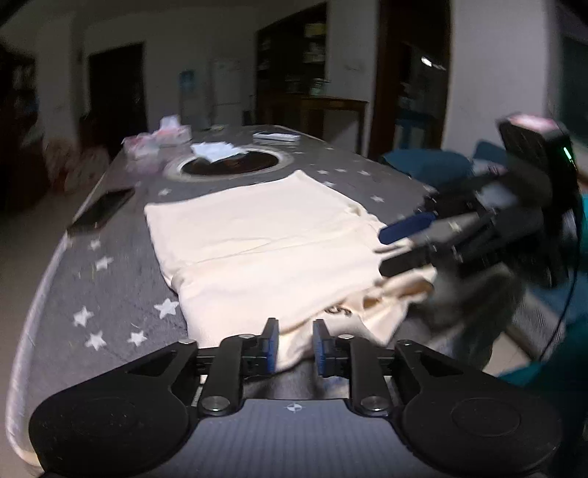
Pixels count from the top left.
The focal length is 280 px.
Operator: Please tell me the depth of the surface at (230, 263) as seen from the camera. Use centimetres.
Robot: In camera coordinates, the surface at (230, 263) has a depth of 24.7 centimetres.
Operator: What's the range from the camera to the surface at (220, 359) in centimetres?
Robot: In this image, the depth of the surface at (220, 359) is roughly 8.7 centimetres.
Operator: Depth check: which is nearer the camera, the surface at (298, 89) or the surface at (98, 176)?
Robot: For the surface at (298, 89) versus the surface at (98, 176), closer to the camera is the surface at (98, 176).
Operator: What's the length of the vector from the surface at (230, 263) to the surface at (98, 176) in centimetres?
Robot: The straight-line distance between the surface at (230, 263) and the surface at (98, 176) is 355.5 centimetres.
Operator: Tell me the distance from the viewpoint to the surface at (300, 327). Use centimetres.
Robot: The z-distance from the camera to the surface at (300, 327) is 19.6 centimetres.
Operator: What distance separates the surface at (394, 260) from the camera in centimetres?
Robot: The camera's distance to the surface at (394, 260) comes out to 20.5 centimetres.
Operator: Depth estimate for the surface at (341, 121), please. Use centimetres.
Robot: The range from the camera to the surface at (341, 121) is 284.3 centimetres.
